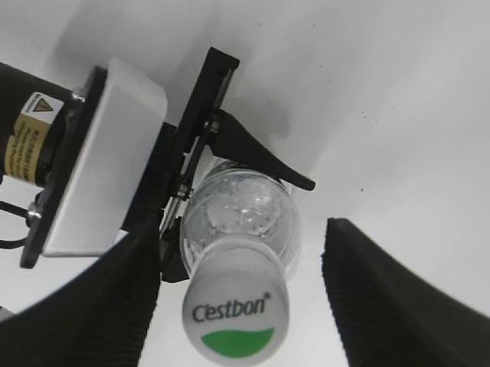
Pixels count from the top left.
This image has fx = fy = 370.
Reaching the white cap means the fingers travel 0.3 cm left, 0.6 cm down and 2.0 cm back.
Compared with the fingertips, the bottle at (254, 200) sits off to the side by 0.6 cm right.
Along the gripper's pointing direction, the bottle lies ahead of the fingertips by 5.4 cm.
